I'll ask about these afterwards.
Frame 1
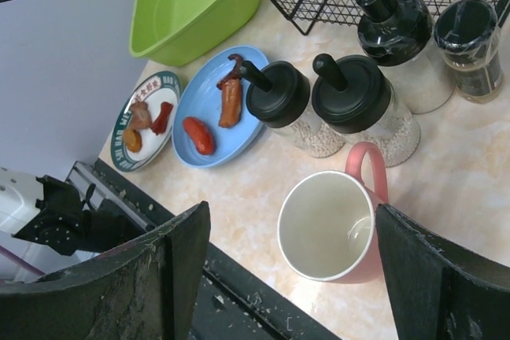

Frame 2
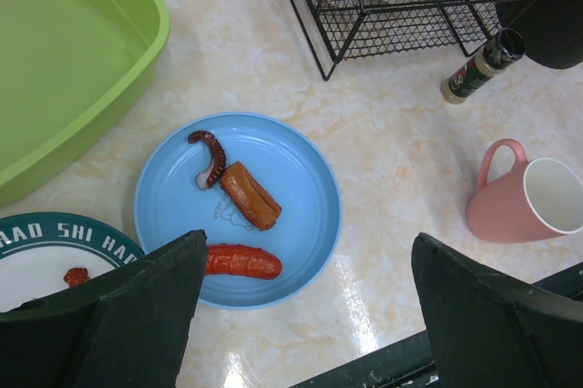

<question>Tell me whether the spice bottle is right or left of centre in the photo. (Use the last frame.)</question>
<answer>right</answer>
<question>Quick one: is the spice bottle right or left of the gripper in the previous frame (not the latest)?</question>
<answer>right</answer>
